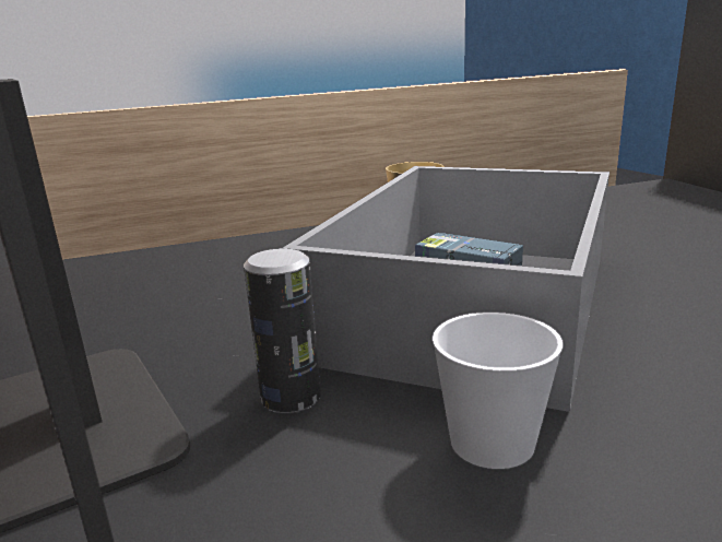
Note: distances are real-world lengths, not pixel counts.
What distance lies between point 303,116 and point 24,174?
30.84 inches

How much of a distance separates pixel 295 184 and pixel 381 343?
70.5 cm

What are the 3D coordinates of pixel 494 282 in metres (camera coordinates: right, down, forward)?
(0.107, 0.009, 0.494)

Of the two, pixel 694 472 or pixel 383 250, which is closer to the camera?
pixel 694 472

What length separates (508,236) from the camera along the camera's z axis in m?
0.859

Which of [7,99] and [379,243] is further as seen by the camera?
[379,243]

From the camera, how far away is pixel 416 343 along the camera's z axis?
54.2 centimetres

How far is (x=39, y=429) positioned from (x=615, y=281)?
647 mm

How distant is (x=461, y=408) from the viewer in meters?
0.431

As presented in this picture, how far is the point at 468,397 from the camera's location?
0.421 m

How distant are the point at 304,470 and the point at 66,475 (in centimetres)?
17.3

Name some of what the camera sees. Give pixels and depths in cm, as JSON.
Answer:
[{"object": "monitor", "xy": [12, 414], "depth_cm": 52.3}, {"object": "can", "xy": [283, 329], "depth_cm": 49.0}, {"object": "cup", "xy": [495, 397], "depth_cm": 41.1}]

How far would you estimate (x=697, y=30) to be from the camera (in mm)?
1138

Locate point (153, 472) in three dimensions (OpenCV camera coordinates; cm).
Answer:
(-15.4, 15.0, 45.2)

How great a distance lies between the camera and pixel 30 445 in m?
0.480

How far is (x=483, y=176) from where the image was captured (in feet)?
2.772

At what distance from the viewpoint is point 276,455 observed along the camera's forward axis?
470 mm
